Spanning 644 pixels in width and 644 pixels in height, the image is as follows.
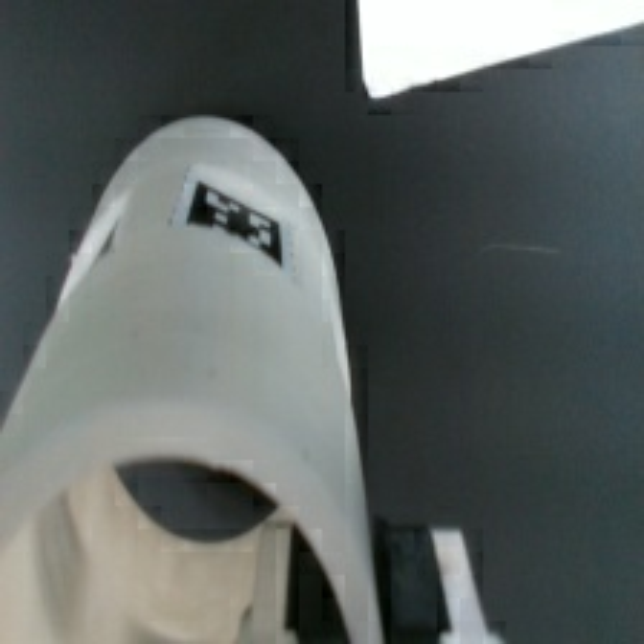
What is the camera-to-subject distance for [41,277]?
16.0 cm

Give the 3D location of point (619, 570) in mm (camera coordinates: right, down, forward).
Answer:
(110, 54, 171)

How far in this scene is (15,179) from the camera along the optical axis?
0.155 meters

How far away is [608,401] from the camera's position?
16.1 centimetres

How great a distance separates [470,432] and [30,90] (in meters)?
0.164

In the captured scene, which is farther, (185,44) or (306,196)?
(185,44)

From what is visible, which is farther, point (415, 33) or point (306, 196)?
point (415, 33)

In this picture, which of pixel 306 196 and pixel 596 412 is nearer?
pixel 306 196

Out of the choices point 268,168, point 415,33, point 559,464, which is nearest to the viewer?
point 268,168

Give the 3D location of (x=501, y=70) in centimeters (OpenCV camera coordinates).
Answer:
(5.6, -4.4, 14.6)

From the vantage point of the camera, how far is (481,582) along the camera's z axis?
0.567 feet

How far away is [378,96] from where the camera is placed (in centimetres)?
14.8

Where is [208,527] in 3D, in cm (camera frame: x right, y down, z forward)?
(-4.5, 4.5, 17.2)

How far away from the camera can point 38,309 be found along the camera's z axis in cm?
16.2

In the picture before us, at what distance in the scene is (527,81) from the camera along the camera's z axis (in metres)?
0.146

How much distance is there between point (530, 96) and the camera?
0.482 feet

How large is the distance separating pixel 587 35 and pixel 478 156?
0.039m

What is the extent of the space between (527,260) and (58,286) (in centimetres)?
16.2

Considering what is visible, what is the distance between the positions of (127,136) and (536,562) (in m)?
0.169

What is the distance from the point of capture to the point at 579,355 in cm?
15.9

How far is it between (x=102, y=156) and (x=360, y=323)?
93 mm

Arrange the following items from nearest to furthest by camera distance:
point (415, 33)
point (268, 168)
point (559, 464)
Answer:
point (268, 168) < point (415, 33) < point (559, 464)

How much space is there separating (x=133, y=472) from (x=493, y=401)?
132 millimetres
